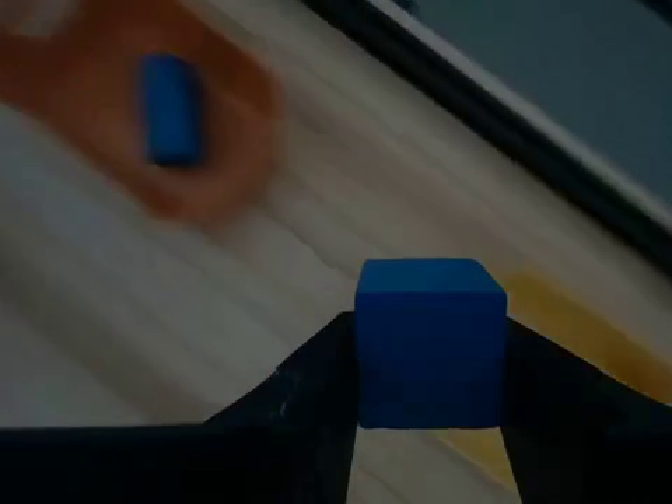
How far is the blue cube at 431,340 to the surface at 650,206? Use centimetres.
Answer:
27 cm.
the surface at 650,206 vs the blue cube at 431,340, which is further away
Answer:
The surface at 650,206.
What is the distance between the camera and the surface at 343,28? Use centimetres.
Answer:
31 cm.
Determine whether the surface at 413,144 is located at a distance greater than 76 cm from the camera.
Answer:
No.
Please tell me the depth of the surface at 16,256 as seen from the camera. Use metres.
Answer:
0.31 m.
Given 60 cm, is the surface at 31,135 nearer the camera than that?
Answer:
Yes.
